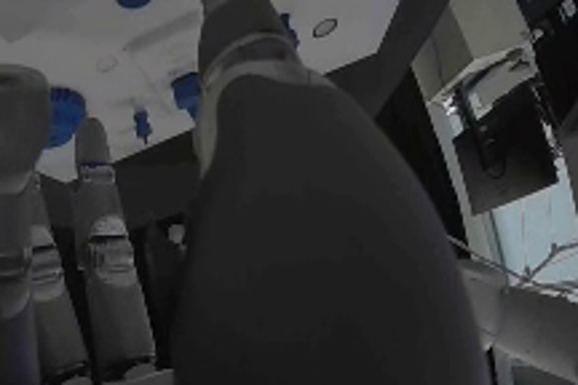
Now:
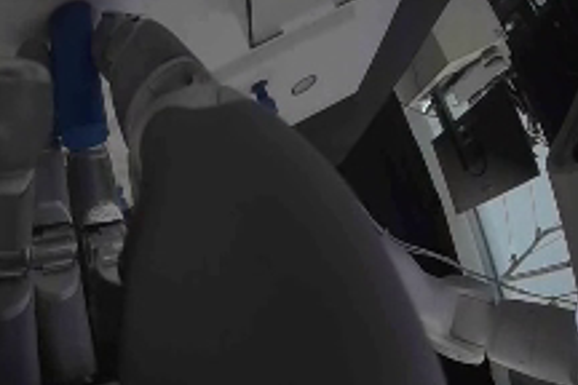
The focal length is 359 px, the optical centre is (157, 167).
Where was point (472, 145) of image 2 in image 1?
[492, 147]
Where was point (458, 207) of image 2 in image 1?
[475, 208]
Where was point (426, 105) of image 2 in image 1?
[449, 102]
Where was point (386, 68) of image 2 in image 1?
[406, 30]
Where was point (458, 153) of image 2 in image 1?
[478, 153]
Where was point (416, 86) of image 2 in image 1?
[439, 77]
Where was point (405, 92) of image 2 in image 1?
[425, 75]
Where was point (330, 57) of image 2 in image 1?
[351, 3]
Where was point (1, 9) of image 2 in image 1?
out of view
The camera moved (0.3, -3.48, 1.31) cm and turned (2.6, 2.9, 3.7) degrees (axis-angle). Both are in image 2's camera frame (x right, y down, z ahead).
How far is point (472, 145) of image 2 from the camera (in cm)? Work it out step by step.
Match in image 1: (492, 147)
Lens distortion: too large to triangulate
Estimated depth: about 115.0 cm
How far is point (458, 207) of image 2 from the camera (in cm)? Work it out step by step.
Match in image 1: (475, 208)
Lens distortion: too large to triangulate
Estimated depth: about 124.2 cm
